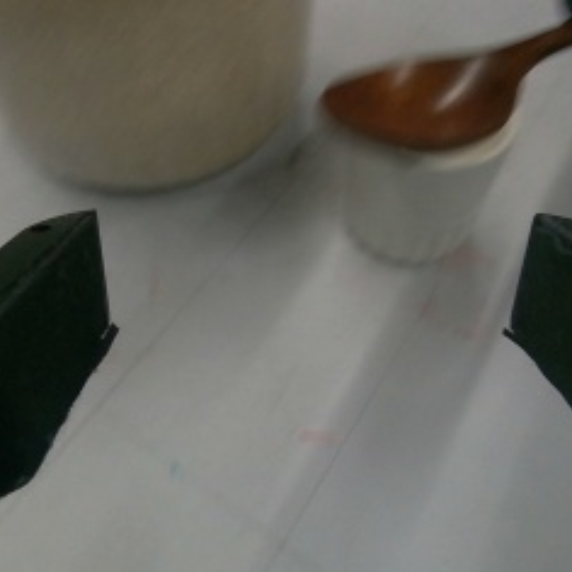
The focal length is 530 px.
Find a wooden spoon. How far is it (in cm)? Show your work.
Pixel: (427, 105)
Edge pixels: (461, 57), (482, 136)
Apparent span = sqrt((482 - 461)^2 + (136 - 57)^2) = 82 px
True span: about 2.9 cm
Distance = focal length * true span / apparent span = 530 * 2.9 / 82 = 18.7 cm
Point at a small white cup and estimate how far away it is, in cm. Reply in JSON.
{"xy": [413, 192], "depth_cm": 20.5}
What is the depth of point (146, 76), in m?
0.20
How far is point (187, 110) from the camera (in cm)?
22.2
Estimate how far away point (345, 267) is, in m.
0.25
